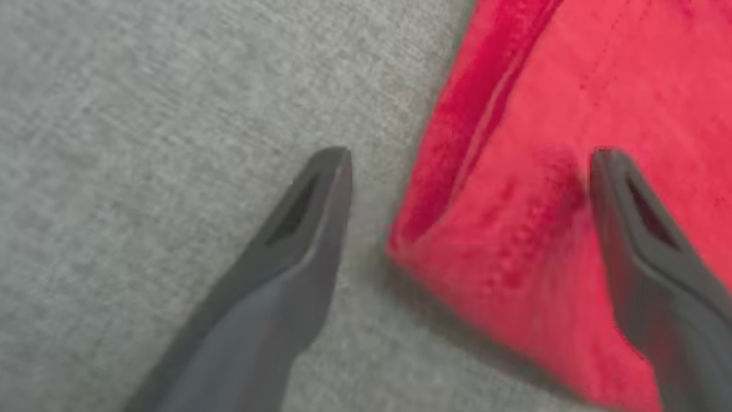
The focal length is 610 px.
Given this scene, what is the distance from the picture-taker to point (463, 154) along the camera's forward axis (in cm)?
11.3

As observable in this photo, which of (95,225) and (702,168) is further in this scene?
(702,168)

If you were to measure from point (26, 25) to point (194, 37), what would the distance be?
0.079 feet

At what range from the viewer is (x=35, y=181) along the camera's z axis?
0.095 metres

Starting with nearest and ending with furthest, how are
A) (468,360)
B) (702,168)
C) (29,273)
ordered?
(29,273)
(468,360)
(702,168)

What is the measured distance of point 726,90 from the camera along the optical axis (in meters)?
0.143

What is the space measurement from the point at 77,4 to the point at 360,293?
0.217ft

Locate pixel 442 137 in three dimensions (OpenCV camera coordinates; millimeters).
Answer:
(15, -13, 115)

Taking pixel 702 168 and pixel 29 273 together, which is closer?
pixel 29 273

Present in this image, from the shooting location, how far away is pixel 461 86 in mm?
119

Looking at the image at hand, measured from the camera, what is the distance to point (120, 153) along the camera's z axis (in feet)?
0.324

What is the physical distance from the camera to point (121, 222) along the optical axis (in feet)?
0.322

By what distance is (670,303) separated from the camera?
7.6 cm

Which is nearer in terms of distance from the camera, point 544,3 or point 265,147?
point 265,147

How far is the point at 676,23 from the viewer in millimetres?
143

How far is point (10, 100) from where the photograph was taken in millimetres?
95

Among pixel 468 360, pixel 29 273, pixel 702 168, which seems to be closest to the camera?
pixel 29 273

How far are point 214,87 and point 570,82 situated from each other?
7.2 cm

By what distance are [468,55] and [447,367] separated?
0.200 feet

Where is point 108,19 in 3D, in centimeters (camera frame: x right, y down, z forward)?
(-4.1, -3.0, 10.1)

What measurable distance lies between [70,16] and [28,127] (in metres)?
0.019

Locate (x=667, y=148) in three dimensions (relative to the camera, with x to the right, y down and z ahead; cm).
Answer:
(7.1, -1.3, 13.5)
